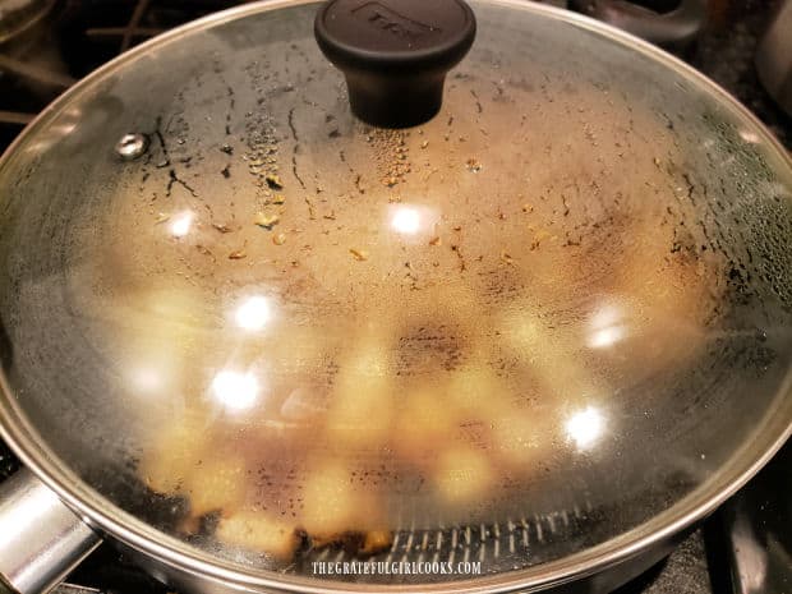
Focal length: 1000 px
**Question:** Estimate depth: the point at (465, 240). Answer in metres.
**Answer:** ~0.376 meters

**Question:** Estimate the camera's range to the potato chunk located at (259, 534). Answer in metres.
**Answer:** ~0.351 meters

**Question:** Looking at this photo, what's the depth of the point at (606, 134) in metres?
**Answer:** ~0.412 meters

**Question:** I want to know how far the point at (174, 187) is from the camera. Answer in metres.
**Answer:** ~0.397 meters

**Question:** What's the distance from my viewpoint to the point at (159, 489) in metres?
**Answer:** ~0.360 meters

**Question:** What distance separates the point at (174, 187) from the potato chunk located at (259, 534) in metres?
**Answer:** ~0.141 meters

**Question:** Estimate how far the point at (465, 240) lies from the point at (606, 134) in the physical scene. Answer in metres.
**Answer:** ~0.083 meters

